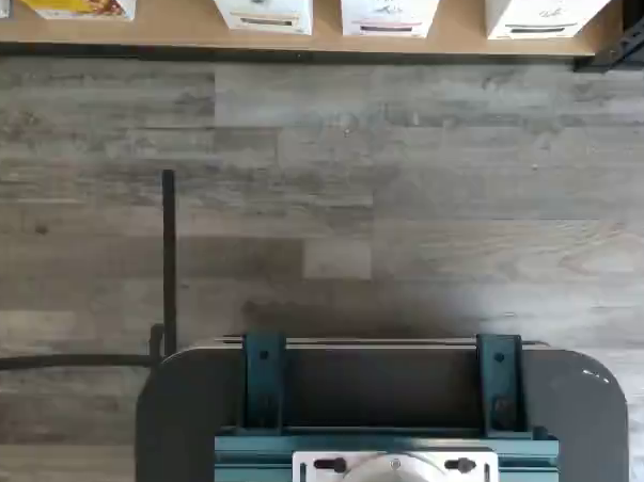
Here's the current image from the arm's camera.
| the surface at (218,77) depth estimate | 100.7 centimetres |
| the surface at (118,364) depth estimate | 99.7 centimetres |
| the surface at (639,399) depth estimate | 95.9 centimetres |
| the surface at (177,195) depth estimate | 100.2 centimetres |
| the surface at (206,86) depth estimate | 100.6 centimetres |
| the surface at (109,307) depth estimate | 100.1 centimetres |
